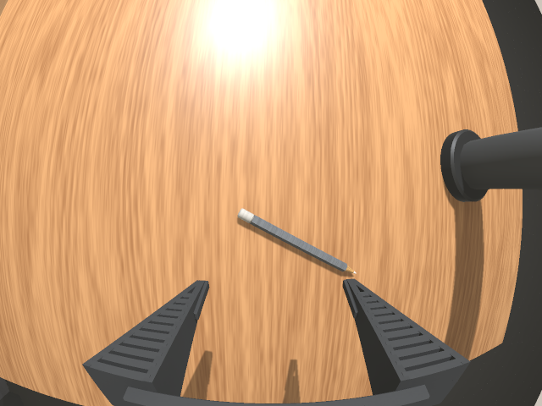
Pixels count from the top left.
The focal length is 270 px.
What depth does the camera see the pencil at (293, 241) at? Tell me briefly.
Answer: The pencil at (293, 241) sits 0.231 m from the camera.
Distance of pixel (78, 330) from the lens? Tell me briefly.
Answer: The z-distance from the camera to pixel (78, 330) is 0.200 m.
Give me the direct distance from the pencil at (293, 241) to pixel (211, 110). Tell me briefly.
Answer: The actual distance between the pencil at (293, 241) and pixel (211, 110) is close to 0.137 m.
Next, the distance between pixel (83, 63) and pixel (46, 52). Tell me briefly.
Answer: The real-world distance between pixel (83, 63) and pixel (46, 52) is approximately 0.065 m.
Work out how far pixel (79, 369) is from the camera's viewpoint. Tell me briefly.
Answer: The camera is separated from pixel (79, 369) by 0.197 m.
